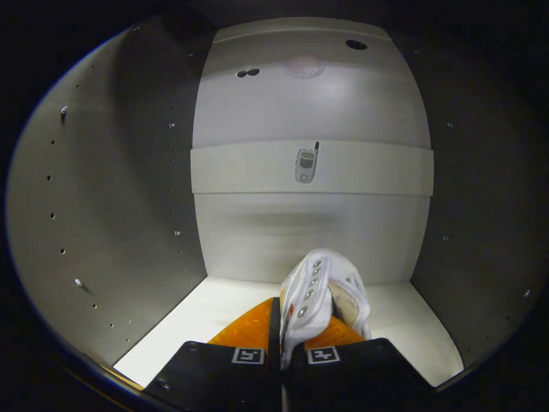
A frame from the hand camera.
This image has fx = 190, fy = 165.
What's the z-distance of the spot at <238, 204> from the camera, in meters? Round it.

0.26 m

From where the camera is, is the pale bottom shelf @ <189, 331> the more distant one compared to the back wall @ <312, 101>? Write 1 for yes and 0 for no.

0

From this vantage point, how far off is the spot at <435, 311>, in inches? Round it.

6 in

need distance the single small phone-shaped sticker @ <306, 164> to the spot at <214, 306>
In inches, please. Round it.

10 in

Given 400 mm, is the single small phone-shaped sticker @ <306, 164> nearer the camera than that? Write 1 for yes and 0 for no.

1

